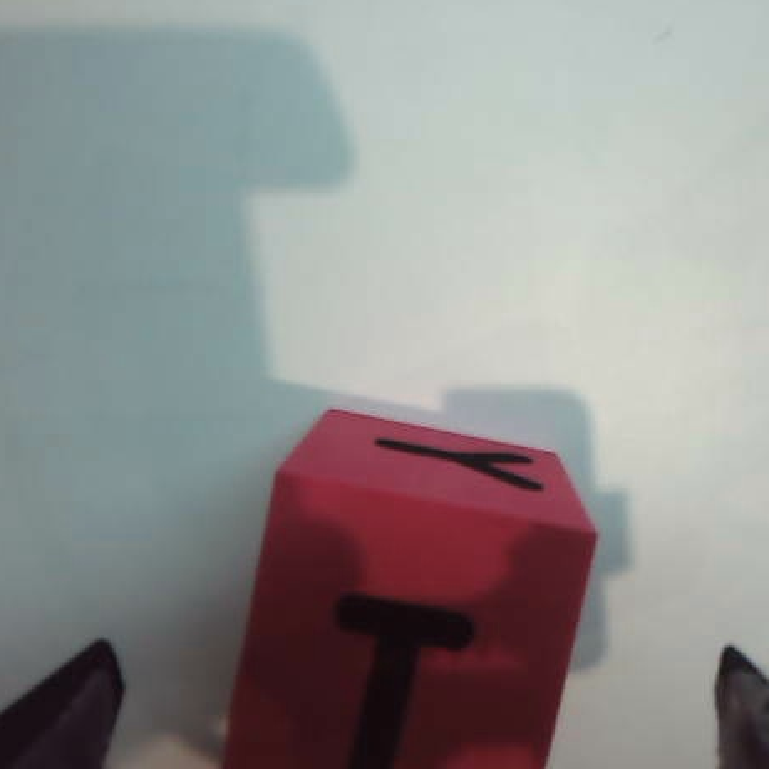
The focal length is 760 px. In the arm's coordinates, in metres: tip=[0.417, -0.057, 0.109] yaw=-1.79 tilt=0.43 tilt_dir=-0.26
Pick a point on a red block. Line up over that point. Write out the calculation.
Red block: pixel (428, 552)
Spot straight below the gripper: (421, 631)
Error right in the image ≈ 0.001 m
Error up in the image ≈ 0.011 m
Image right, in the arm's axes = (cos(yaw), sin(yaw)) = (cos(-1.79), sin(-1.79)) = (-0.217, -0.976)
Image up, in the arm's axes = (-sin(yaw), cos(yaw)) = (0.976, -0.217)
Move = error right * image right + error up * image up = 0.001 * (-0.217, -0.976) + 0.011 * (0.976, -0.217) = (0.011, -0.003) m
Target = tip + move = (0.417, -0.057) + (0.011, -0.003) = (0.428, -0.060) m
Distance to move = sqrt(0.011^2 + (-0.003)^2) = 0.011 m
Already lined up (within 0.02 m)? 0.011 < 0.02, so yes
